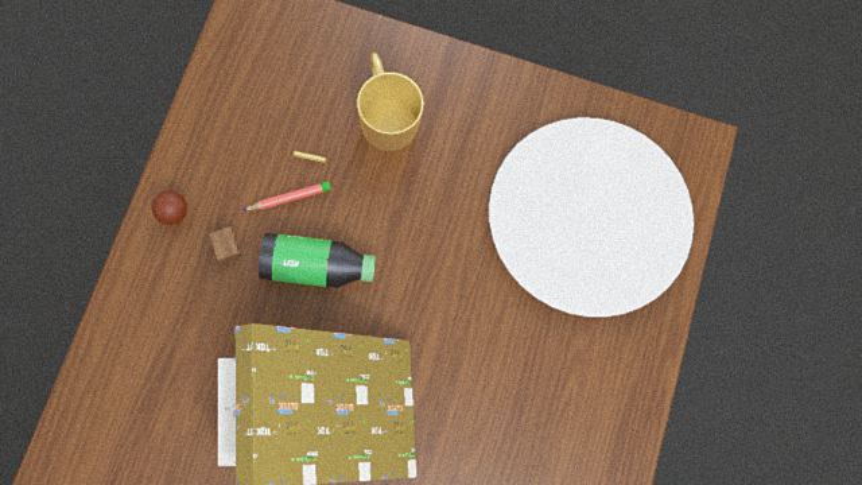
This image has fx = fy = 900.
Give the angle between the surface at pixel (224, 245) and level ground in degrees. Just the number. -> 0
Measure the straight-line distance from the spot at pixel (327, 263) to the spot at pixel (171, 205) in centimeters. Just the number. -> 19.2
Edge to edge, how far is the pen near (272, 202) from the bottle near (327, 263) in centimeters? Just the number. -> 3.9
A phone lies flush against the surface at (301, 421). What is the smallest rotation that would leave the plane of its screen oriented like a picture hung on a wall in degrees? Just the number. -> 42
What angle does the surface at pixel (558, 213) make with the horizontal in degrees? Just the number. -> 0
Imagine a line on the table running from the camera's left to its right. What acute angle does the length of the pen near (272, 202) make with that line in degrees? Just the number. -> 18
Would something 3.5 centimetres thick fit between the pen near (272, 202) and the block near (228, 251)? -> no
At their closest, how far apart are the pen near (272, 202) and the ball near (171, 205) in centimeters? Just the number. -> 6.2
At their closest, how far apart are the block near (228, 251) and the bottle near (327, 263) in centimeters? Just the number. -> 2.9
